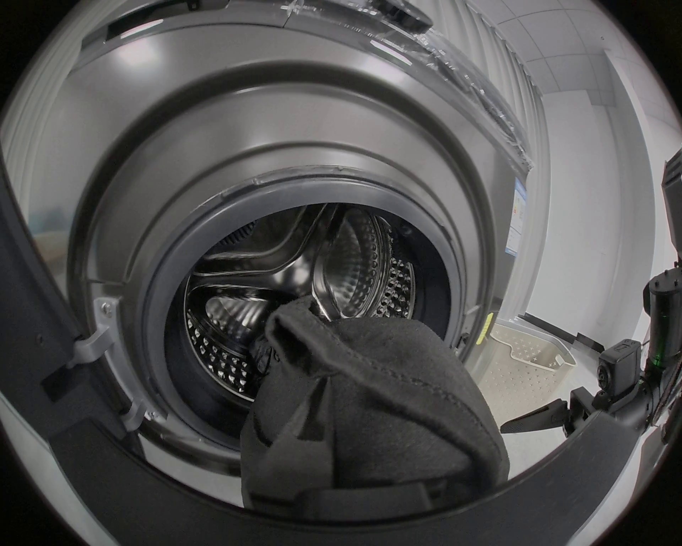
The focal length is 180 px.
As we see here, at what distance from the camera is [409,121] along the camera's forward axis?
108 millimetres

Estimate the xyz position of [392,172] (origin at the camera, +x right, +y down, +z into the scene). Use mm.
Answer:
(38, -72, 120)

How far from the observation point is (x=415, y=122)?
0.110 metres

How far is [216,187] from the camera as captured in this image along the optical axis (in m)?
0.086

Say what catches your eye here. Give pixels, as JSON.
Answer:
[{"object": "garment", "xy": [370, 412]}]

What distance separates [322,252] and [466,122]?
1.137ft

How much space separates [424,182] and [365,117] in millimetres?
67

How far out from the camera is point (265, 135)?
3.39 inches

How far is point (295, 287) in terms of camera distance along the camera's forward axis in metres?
0.394

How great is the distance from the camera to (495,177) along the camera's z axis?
6.19 inches

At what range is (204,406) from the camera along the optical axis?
135 mm

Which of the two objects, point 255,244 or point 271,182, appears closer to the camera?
point 271,182

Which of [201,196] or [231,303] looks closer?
[201,196]

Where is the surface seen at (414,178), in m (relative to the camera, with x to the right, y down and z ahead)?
(0.058, -0.074, 0.128)

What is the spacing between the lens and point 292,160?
0.096 metres

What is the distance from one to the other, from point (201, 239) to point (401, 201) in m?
0.132

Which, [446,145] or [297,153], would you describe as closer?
[297,153]

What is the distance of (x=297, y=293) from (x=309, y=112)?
0.349 metres
